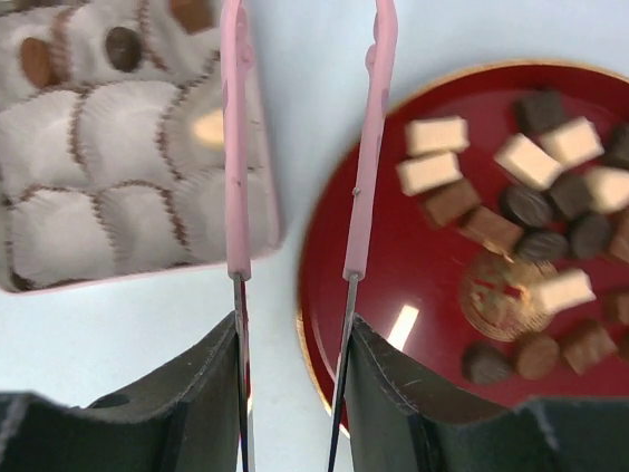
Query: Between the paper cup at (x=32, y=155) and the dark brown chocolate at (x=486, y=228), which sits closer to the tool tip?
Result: The dark brown chocolate is nearer.
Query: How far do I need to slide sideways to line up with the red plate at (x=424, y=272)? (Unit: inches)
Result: About 3.6 inches to the right, I think.
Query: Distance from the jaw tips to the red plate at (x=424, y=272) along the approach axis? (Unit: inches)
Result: It's 4.4 inches.
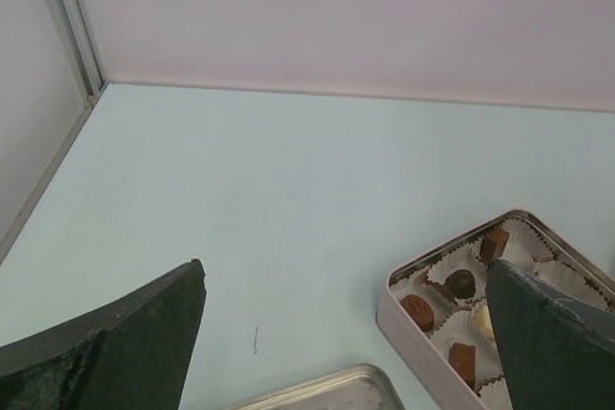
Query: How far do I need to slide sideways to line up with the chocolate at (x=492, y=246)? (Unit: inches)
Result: About 5.5 inches to the right, I think.
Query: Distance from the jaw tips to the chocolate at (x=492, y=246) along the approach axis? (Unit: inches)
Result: It's 7.6 inches.
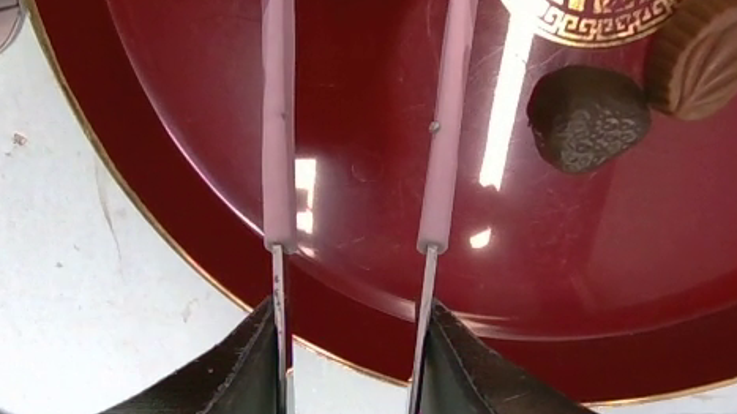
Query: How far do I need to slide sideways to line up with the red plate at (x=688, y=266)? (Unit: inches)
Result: About 4.5 inches to the right, I think.
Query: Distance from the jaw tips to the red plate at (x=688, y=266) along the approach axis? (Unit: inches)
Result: It's 1.7 inches.
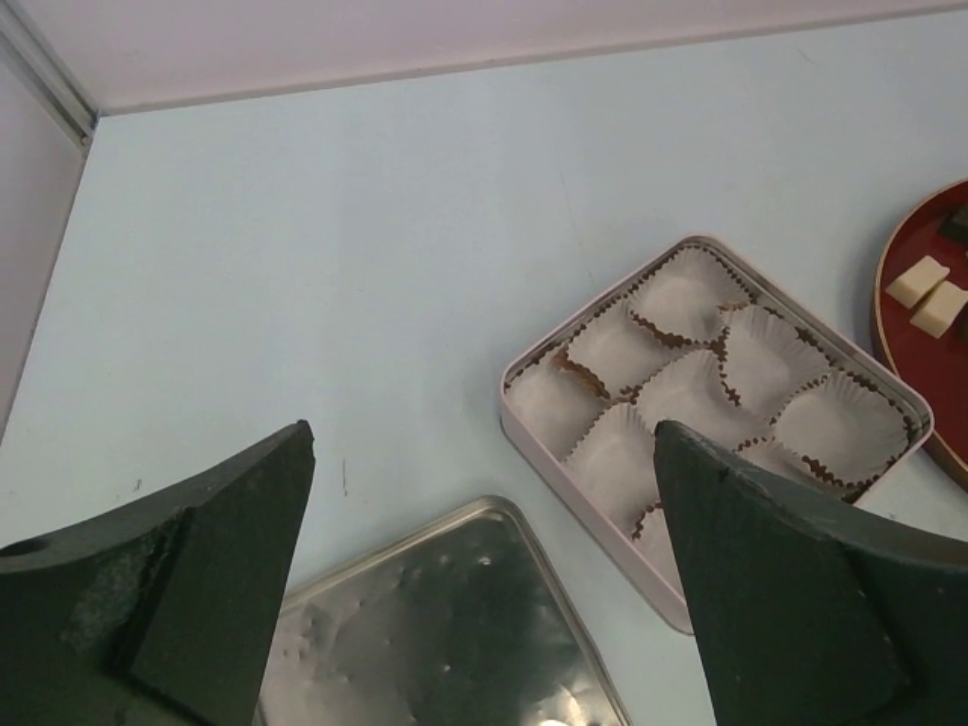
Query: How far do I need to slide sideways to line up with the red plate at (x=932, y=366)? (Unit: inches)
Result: About 11.6 inches to the right, I think.
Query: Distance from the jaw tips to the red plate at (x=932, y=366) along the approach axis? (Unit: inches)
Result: It's 6.4 inches.
